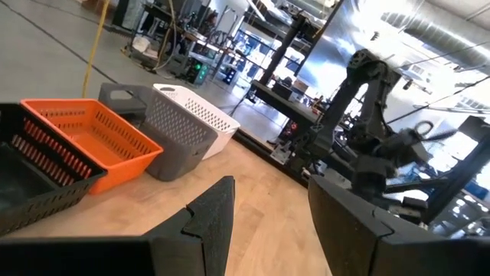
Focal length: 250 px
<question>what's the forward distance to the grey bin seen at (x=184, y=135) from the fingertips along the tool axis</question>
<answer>0.400 metres ahead.</answer>
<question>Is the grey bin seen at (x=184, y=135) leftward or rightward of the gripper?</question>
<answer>Left, judging by the image.</answer>
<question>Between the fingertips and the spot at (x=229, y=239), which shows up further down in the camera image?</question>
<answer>The spot at (x=229, y=239) is further down in the camera image.</answer>
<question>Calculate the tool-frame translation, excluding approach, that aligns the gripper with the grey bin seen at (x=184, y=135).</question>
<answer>You'd move 0.143 metres to the left and 0.113 metres down.</answer>
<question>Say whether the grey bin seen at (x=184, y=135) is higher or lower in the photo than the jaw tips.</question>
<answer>In the photo, the grey bin seen at (x=184, y=135) appears higher than the jaw tips.</answer>
